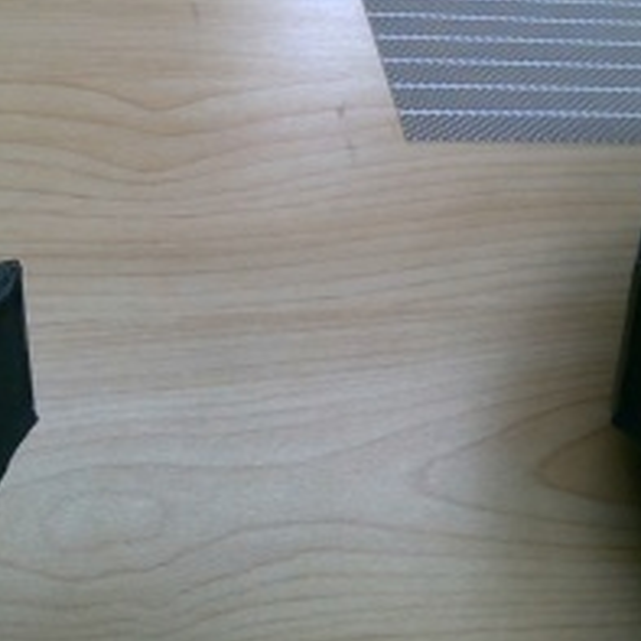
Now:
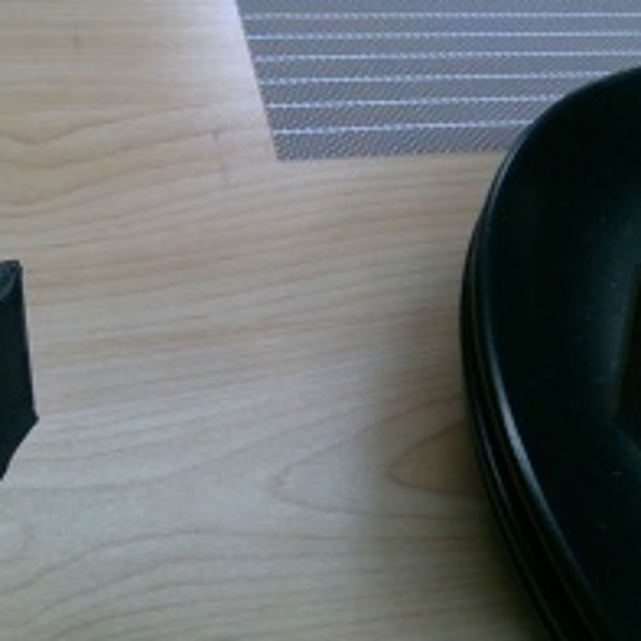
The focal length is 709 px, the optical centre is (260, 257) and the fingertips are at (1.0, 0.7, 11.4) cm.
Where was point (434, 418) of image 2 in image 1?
[582, 418]
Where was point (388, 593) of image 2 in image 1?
[542, 602]
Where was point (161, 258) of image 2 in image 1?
[290, 235]
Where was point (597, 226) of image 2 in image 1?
out of view
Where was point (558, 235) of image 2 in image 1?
out of view
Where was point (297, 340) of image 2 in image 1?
[437, 327]
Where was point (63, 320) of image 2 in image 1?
[192, 293]
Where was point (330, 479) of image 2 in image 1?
[474, 476]
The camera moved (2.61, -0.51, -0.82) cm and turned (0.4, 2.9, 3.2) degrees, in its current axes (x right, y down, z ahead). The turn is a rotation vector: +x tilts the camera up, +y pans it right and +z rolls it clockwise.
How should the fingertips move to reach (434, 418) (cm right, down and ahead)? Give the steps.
In image 1: (582, 418)
Lens distortion: small
Corrected for the turn = (582, 418) rotated by (-0.4, -2.9, -3.2) degrees = (548, 403)
Parallax in x = 548 - 434 = 114 px
Pixels from centre = 548 - 260 = 288 px
Depth = (focal length · move right - pixels from centre · move ahead) / parallax = (709 · 2.61 - 288 · (-0.82)) / 114 = (1850.49 - (-236.16)) / 114 = 2086.65 / 114 = 18.3 cm
Right of the camera = (x - centre x) · depth / focal length = (434 - 260) · 18.3 / 709 = 4.5 cm
Down from the camera = (y - centre y) · depth / focal length = (418 - 257) · 18.3 / 709 = 4.2 cm
Offset = (right, down, depth) - fingertips = (4.5, 4.2, 18.3) - (1.0, 0.7, 11.4) = (3.5, 3.5, 6.9) cm
Would closing now pinch that exact spot? no
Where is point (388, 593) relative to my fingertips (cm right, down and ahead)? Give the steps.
In image 1: (542, 602)
Lens distortion: small
Corrected for the turn = (542, 602) rotated by (-0.4, -2.9, -3.2) degrees = (521, 586)
Parallax in x = 521 - 388 = 133 px
Pixels from centre = 521 - 260 = 261 px
Depth = (focal length · move right - pixels from centre · move ahead) / parallax = (709 · 2.61 - 261 · (-0.82)) / 133 = (1850.49 - (-214.02)) / 133 = 2064.51 / 133 = 15.5 cm
Right of the camera = (x - centre x) · depth / focal length = (388 - 260) · 15.5 / 709 = 2.8 cm
Down from the camera = (y - centre y) · depth / focal length = (593 - 257) · 15.5 / 709 = 7.3 cm
Offset = (right, down, depth) - fingertips = (2.8, 7.3, 15.5) - (1.0, 0.7, 11.4) = (1.8, 6.6, 4.1) cm
Would closing now pinch that exact spot? no
